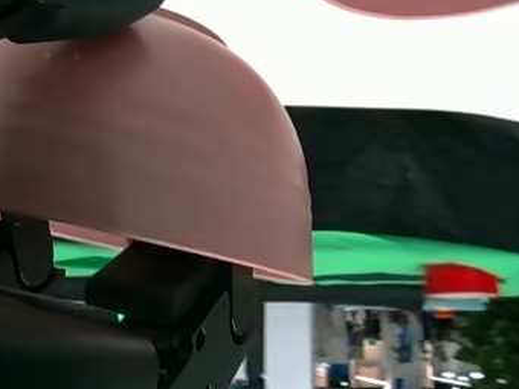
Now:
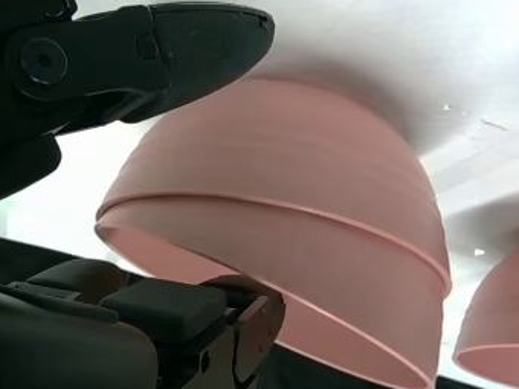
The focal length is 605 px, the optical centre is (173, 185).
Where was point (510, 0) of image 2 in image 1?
out of view
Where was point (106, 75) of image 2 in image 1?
moved
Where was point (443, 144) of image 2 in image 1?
out of view
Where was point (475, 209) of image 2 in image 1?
out of view
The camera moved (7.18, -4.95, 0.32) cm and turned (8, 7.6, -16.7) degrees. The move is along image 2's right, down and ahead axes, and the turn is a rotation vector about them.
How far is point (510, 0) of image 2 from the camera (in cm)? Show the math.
Same point in image 1: out of view, so can't triangulate
Depth ≈ 15.5 cm
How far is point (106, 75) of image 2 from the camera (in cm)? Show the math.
Same point in image 1: it moved, so can't triangulate
Depth ≈ 10.9 cm
